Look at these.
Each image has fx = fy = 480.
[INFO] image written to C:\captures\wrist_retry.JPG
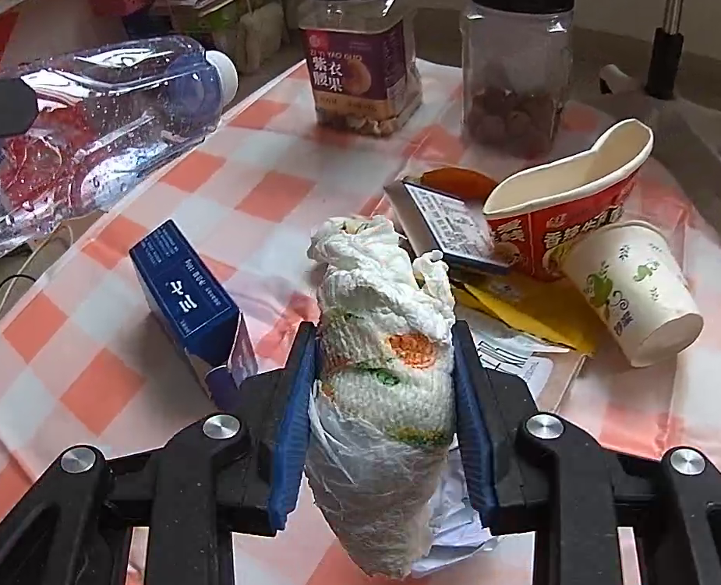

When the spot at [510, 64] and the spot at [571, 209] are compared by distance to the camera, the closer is the spot at [571, 209].
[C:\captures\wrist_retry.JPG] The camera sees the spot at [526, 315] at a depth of 12 in.
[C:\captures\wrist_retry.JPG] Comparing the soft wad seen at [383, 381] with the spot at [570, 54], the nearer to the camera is the soft wad seen at [383, 381].
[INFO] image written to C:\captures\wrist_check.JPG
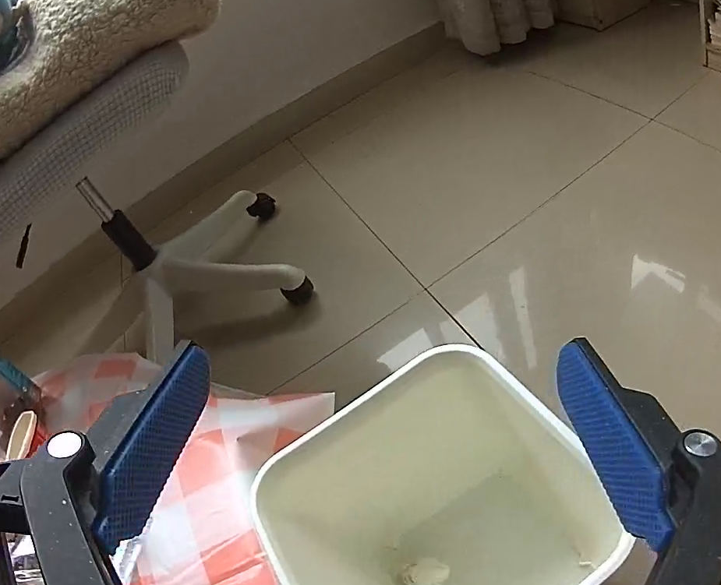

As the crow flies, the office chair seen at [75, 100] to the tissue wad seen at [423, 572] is 25 in.
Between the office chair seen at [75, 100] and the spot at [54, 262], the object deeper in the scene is the spot at [54, 262].
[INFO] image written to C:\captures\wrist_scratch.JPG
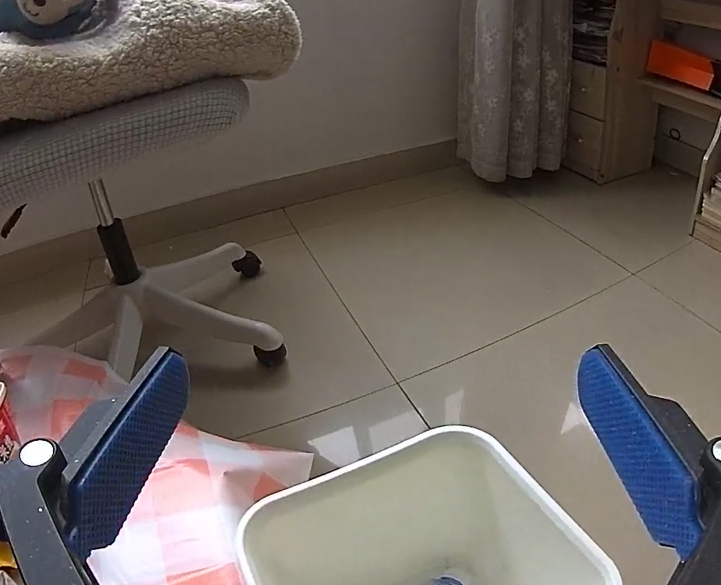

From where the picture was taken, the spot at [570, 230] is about 45 in away.
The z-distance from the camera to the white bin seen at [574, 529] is 12 in.
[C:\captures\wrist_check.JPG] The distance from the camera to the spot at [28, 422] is 15 in.
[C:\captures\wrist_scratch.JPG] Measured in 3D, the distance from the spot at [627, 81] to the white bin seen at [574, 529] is 52 in.
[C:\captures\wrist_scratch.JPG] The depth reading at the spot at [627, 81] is 46 in.
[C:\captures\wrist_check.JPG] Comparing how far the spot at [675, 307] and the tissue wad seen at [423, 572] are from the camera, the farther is the spot at [675, 307].
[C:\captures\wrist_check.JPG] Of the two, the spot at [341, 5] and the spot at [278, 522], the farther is the spot at [341, 5].
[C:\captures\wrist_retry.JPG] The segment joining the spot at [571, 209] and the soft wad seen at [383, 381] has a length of 8 in.
